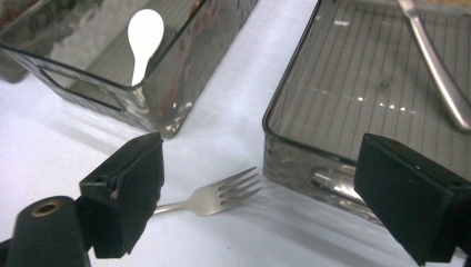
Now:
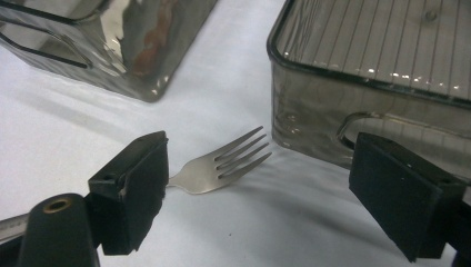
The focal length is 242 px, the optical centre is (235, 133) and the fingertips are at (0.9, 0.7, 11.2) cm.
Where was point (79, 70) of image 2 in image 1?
[112, 110]
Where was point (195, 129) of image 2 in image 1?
[202, 162]
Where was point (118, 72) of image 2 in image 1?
[146, 117]
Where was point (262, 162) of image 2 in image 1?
[255, 193]
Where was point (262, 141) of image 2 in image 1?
[256, 178]
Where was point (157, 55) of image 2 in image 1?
[174, 101]
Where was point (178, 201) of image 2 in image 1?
[188, 221]
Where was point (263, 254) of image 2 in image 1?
[254, 264]
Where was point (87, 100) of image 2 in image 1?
[113, 133]
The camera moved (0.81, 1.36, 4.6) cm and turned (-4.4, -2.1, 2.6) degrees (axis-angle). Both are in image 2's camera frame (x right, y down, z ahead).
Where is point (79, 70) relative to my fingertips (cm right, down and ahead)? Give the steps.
Match in image 1: (112, 110)
Lens distortion: small
Without the rotation = (112, 110) rotated by (4.4, 2.1, -2.6) degrees = (121, 97)
Shift in x = 121 - 79 = 42 px
Pixels from centre = 121 - 235 = -114 px
Depth = (focal length * move right - pixels from centre * move ahead) / shift = (242 * 0.81 - (-114) * 4.6) / 42 = (196.02 - (-524.4)) / 42 = 720.42 / 42 = 17.2 cm
Right of the camera = (x - centre x) * depth / focal length = (79 - 235) * 17.2 / 242 = -11.1 cm
Down from the camera = (y - centre y) * depth / focal length = (70 - 133) * 17.2 / 242 = -4.5 cm
From the fingertips = (right, down, depth) - fingertips = (-11.1, -4.5, 17.2) - (0.9, 0.7, 11.2) = (-12.0, -5.2, 6.0) cm
Between the fingers? no
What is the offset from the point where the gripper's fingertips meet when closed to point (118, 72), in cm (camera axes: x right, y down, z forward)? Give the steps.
Match in image 1: (146, 117)
Lens distortion: small
Without the rotation = (146, 117) rotated by (4.4, 2.1, -2.6) degrees = (154, 102)
Shift in x = 154 - 118 = 36 px
Pixels from centre = 154 - 235 = -81 px
Depth = (focal length * move right - pixels from centre * move ahead) / shift = (242 * 0.81 - (-81) * 4.6) / 36 = (196.02 - (-372.6)) / 36 = 568.62 / 36 = 15.8 cm
Right of the camera = (x - centre x) * depth / focal length = (118 - 235) * 15.8 / 242 = -7.6 cm
Down from the camera = (y - centre y) * depth / focal length = (72 - 133) * 15.8 / 242 = -4.0 cm
From the fingertips = (right, down, depth) - fingertips = (-7.6, -4.0, 15.8) - (0.9, 0.7, 11.2) = (-8.5, -4.7, 4.6) cm
Between the fingers? no
